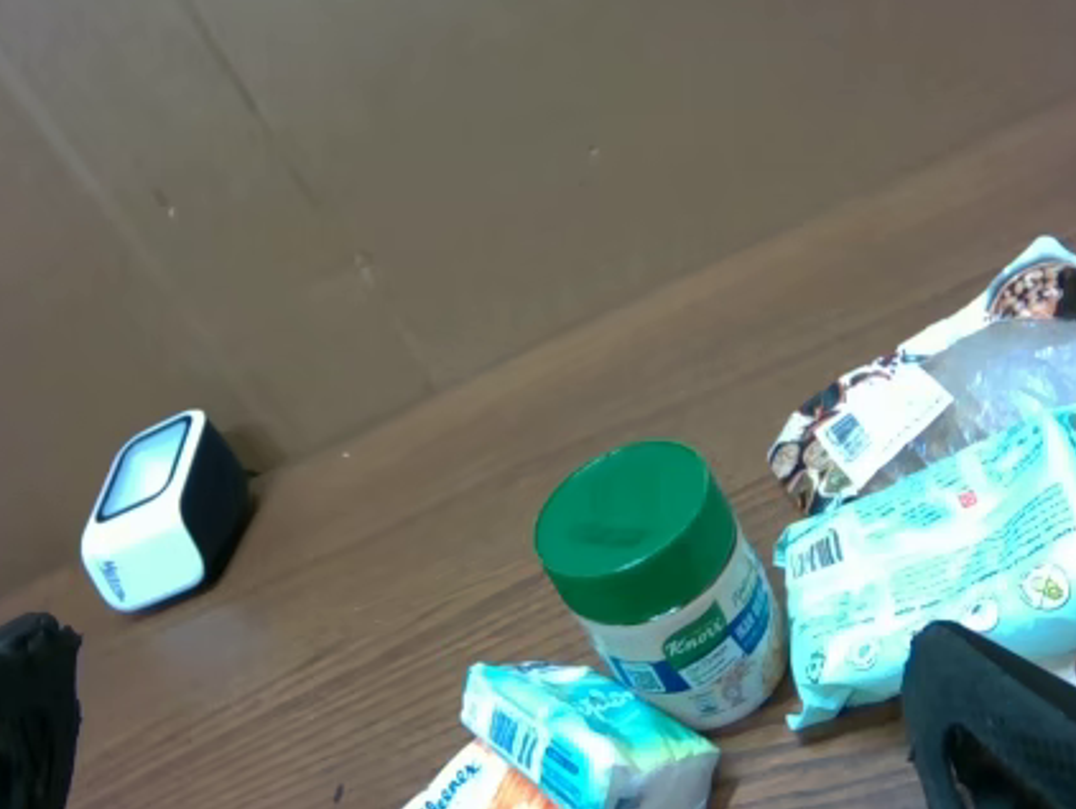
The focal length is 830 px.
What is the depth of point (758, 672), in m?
0.28
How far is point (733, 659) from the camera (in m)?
0.27
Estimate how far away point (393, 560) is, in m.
0.49
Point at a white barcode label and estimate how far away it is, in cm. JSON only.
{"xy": [893, 401], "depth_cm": 32.6}
